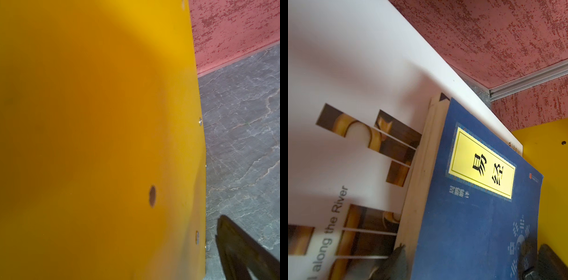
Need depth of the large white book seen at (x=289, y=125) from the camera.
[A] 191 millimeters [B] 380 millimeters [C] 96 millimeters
[C]

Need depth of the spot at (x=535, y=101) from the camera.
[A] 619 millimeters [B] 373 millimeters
[A]

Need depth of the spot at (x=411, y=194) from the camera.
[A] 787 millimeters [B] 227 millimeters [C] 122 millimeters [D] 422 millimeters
[C]

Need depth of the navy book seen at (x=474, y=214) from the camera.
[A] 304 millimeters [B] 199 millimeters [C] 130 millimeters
[C]

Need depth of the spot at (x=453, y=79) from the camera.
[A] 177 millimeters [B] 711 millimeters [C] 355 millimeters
[A]

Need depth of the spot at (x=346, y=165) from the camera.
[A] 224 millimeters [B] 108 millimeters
[B]

